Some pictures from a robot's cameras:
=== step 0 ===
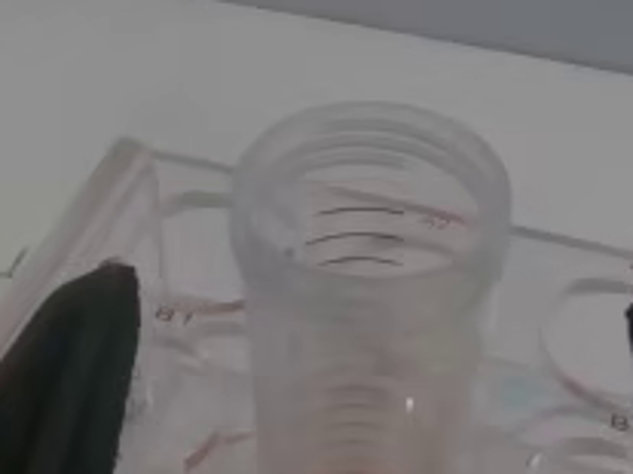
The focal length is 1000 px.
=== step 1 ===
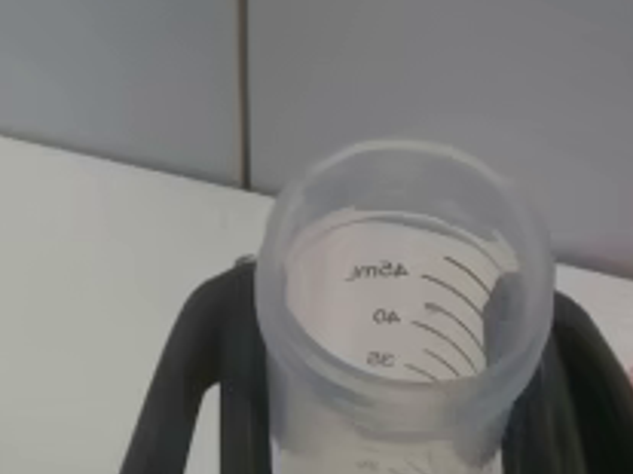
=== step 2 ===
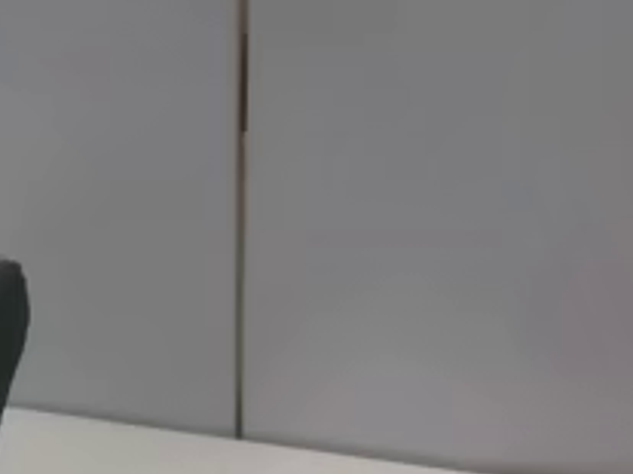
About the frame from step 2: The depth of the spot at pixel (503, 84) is 35.1 centimetres.
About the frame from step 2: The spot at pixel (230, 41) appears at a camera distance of 35.5 centimetres.
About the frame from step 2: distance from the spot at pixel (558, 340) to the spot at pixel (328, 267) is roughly 10.1 centimetres
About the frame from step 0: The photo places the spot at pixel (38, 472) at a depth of 8.8 centimetres.
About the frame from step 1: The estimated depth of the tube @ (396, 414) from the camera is 10.0 centimetres.
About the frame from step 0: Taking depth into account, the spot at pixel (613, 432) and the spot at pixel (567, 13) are 17.1 centimetres apart.
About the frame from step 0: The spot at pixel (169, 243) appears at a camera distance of 28.9 centimetres.
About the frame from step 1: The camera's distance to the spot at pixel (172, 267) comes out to 39.8 centimetres.
